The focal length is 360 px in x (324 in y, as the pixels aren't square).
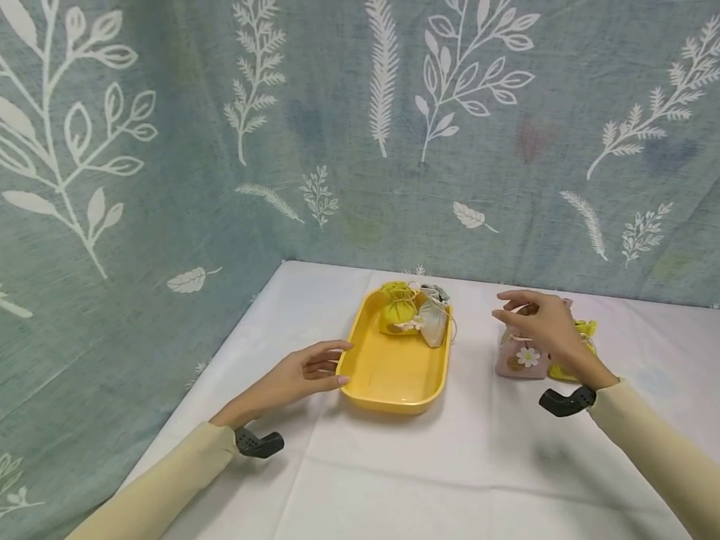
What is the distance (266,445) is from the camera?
1.593 feet

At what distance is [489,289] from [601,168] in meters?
0.34

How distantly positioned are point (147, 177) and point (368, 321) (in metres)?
0.39

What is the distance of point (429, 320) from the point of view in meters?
0.62

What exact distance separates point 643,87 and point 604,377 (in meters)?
0.47

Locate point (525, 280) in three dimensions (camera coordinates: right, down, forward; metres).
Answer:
(0.354, 0.025, 0.730)

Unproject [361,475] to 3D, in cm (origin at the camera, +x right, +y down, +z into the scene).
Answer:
(0.3, 30.3, 49.1)

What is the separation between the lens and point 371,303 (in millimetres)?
658

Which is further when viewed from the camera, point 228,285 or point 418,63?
point 228,285

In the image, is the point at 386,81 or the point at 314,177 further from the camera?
the point at 314,177

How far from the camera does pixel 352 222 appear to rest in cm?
76.0

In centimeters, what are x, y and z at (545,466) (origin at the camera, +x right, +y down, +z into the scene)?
(25.7, 30.6, 47.0)

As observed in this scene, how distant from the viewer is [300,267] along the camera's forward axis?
0.85m

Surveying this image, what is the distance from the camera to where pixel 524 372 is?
56.7 cm

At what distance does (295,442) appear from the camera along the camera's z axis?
1.785ft

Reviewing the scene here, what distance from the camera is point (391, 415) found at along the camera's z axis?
1.829 ft

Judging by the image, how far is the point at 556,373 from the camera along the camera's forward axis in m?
0.56

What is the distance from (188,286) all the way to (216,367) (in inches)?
6.89

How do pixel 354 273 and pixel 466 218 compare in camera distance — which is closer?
pixel 466 218

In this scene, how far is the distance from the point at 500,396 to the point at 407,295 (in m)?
0.24

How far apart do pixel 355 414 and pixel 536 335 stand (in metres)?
0.30

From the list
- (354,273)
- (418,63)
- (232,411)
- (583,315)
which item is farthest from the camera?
(354,273)

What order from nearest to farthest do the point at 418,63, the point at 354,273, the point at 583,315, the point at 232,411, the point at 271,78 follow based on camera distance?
the point at 232,411 < the point at 418,63 < the point at 271,78 < the point at 583,315 < the point at 354,273
